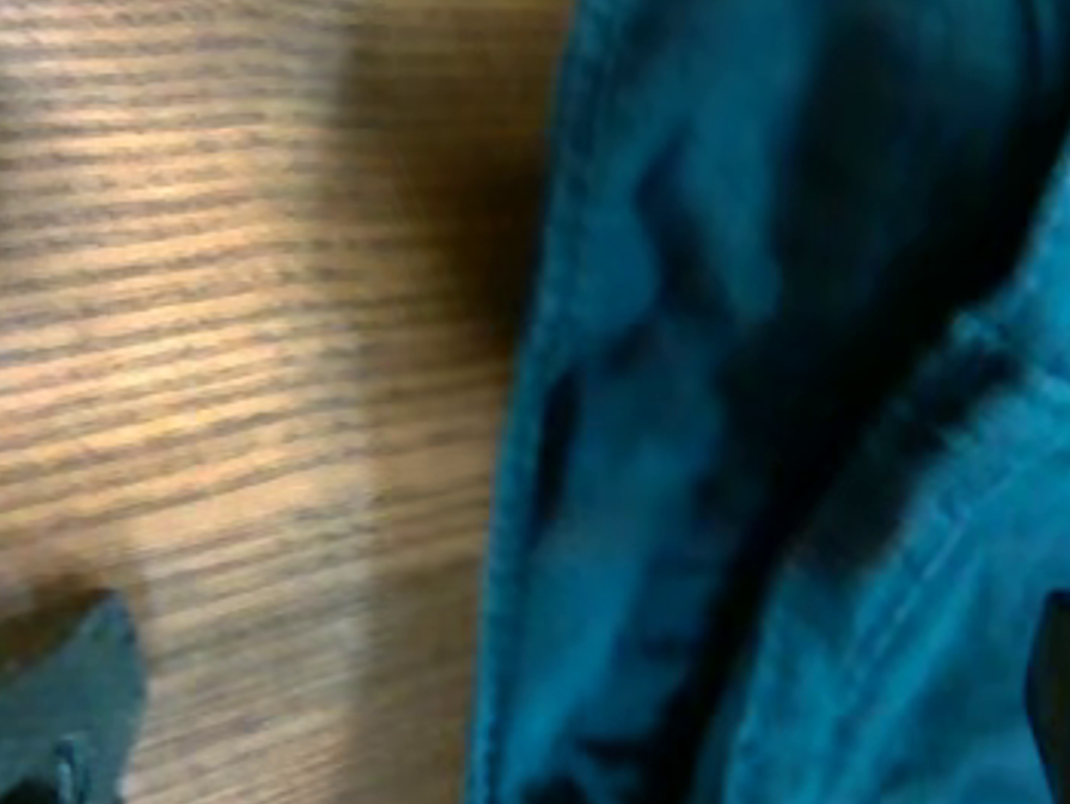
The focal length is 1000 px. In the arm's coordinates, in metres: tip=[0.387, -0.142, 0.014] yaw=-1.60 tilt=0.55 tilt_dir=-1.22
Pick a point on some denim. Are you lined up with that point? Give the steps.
Denim: pixel (1053, 246)
Spot straight below the gripper: (457, 509)
Offset right in the picture ≈ 0.094 m
Offset up in the picture ≈ 0.025 m
Picture right, in the arm's axes = (cos(yaw), sin(yaw)) = (cos(-1.60), sin(-1.60)) = (-0.029, -1.000)
Picture up, in the arm's axes = (-sin(yaw), cos(yaw)) = (1.000, -0.029)
Move = offset right × picture right + offset up × picture up = 0.094 × (-0.029, -1.000) + 0.025 × (1.000, -0.029) = (0.022, -0.095) m
New position = tip + move = (0.387, -0.142) + (0.022, -0.095) = (0.409, -0.237) m
Distance to move = √(0.022² + (-0.095)²) = 0.098 m
Lined up (within 0.02 m)? 0.098 ≥ 0.02, so no
